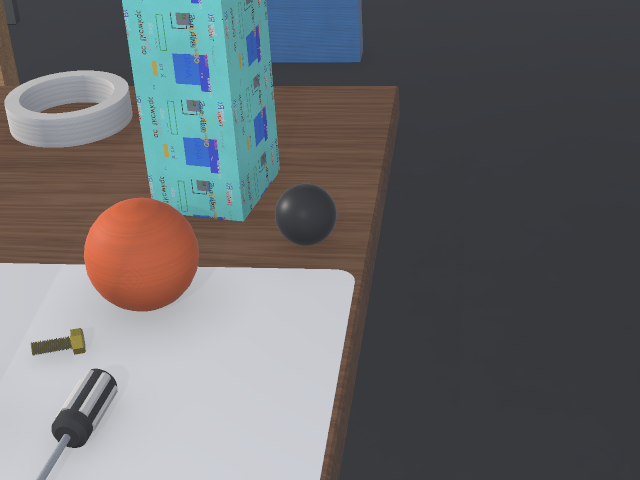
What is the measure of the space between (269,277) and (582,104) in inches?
72.78

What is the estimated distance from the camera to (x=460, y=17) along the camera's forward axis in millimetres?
2926

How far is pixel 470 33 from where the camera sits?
2821mm

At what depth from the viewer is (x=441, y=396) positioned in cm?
158.9

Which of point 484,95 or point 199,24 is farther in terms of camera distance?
point 484,95

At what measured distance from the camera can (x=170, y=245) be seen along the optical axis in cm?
63.5

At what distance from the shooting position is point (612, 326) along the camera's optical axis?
67.39 inches

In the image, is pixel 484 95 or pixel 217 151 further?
pixel 484 95

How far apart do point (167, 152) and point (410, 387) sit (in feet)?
3.06

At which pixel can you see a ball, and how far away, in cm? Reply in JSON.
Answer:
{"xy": [305, 214], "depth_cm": 70.1}

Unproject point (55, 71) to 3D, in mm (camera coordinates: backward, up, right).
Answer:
(-2753, 412, -647)

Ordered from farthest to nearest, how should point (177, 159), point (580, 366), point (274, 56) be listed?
point (274, 56), point (580, 366), point (177, 159)

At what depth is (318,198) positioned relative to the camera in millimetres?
706

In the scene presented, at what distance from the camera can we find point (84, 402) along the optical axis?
1.857ft

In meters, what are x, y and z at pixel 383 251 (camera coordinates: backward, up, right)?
(-1.938, -0.020, 0.109)

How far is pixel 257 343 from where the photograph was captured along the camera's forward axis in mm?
635

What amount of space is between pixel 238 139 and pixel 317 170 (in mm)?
101

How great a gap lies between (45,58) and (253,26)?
221.8cm
